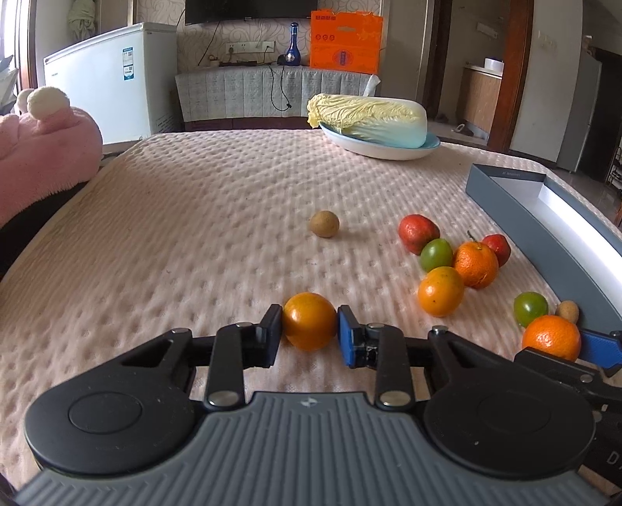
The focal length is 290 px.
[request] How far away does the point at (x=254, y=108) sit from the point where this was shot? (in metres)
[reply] 1.596 m
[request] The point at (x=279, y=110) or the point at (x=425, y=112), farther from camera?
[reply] The point at (x=279, y=110)
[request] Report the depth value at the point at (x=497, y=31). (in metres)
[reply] 2.312 m
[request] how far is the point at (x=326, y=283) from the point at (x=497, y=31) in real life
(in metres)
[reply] 4.147 m
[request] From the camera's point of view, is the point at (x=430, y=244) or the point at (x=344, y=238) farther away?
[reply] The point at (x=344, y=238)
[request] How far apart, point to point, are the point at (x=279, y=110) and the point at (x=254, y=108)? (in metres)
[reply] 0.155 m
